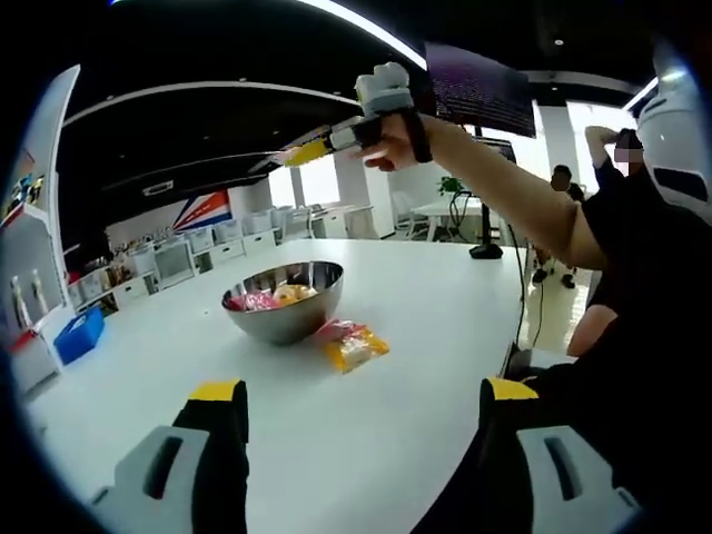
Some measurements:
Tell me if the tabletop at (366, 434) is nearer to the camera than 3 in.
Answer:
no
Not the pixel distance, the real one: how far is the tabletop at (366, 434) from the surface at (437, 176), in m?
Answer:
around 4.973 m
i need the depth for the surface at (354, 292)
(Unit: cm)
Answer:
around 49.9 cm
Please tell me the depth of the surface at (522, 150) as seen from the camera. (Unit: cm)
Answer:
around 311.4 cm
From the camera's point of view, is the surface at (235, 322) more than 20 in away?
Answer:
no
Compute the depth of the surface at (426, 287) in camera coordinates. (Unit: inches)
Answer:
around 18.3 in
